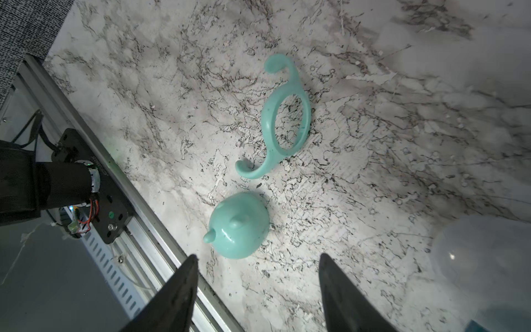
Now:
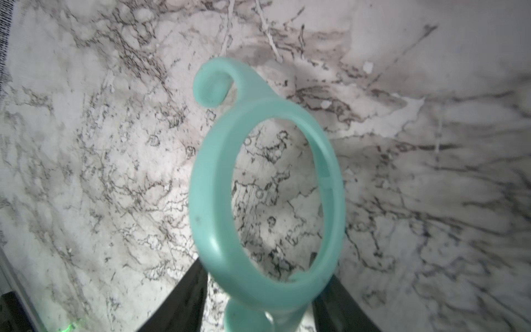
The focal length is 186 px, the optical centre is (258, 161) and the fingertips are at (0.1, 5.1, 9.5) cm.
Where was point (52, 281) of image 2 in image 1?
[127, 125]
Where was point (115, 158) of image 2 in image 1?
[215, 54]
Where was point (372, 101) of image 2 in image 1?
[377, 67]
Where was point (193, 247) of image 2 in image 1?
[261, 117]
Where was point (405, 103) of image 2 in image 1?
[389, 72]
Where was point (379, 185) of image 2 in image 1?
[367, 103]
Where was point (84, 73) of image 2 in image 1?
out of view
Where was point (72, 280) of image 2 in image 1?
[151, 126]
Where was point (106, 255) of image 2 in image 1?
[189, 113]
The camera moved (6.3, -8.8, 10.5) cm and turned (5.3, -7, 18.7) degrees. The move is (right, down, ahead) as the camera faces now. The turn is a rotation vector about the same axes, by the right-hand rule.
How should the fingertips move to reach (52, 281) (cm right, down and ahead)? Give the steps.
Match in image 1: (127, 125)
Lens distortion: small
Corrected for the turn = (127, 125) rotated by (-5.3, 7, -18.7) degrees = (157, 181)
Shift in x = 157 - 52 = 105 px
Pixels from centre = 157 - 258 = -101 px
Depth = (focal length * move right - pixels from centre * move ahead) / shift = (186 * 6.3 - (-101) * 10.5) / 105 = (1171.8 - (-1060.5)) / 105 = 2232.3 / 105 = 21.3 cm
Right of the camera: about -23.6 cm
Down from the camera: about 12.9 cm
From the fingertips = (right, down, depth) - fingertips = (-23.6, 12.9, 21.3) - (0.1, 5.1, 9.5) = (-23.7, 7.8, 11.8) cm
Would closing now pinch that exact spot? no
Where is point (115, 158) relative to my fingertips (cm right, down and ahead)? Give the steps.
Match in image 1: (215, 54)
Lens distortion: small
Corrected for the turn = (215, 54) rotated by (-5.3, 7, -18.7) degrees = (212, 92)
Shift in x = 212 - 115 = 97 px
Pixels from centre = 212 - 258 = -46 px
Depth = (focal length * move right - pixels from centre * move ahead) / shift = (186 * 6.3 - (-46) * 10.5) / 97 = (1171.8 - (-483)) / 97 = 1654.8 / 97 = 17.1 cm
Right of the camera = (x - centre x) * depth / focal length = (115 - 258) * 17.1 / 186 = -13.1 cm
Down from the camera = (y - centre y) * depth / focal length = (158 - 161) * 17.1 / 186 = -0.3 cm
From the fingertips = (right, down, depth) - fingertips = (-13.1, -0.3, 17.1) - (0.1, 5.1, 9.5) = (-13.2, -5.4, 7.6) cm
Would closing now pinch that exact spot? no
